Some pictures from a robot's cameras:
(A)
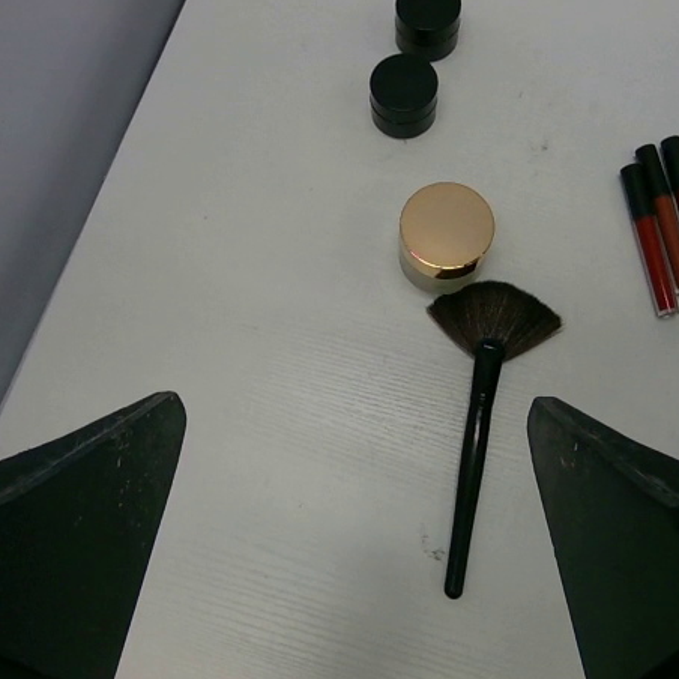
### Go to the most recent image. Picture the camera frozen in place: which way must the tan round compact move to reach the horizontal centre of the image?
left

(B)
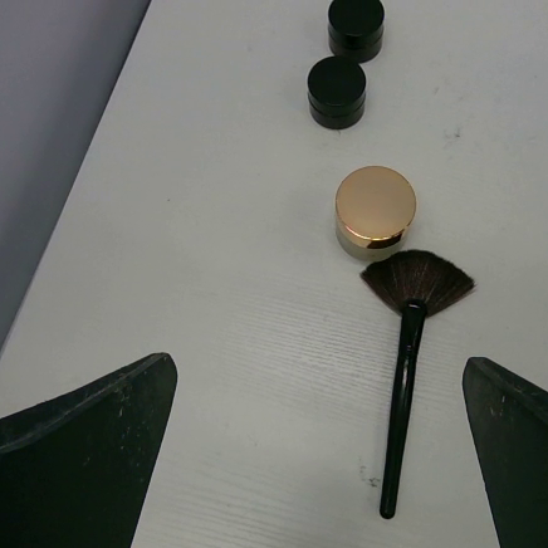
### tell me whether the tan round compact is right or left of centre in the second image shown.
right

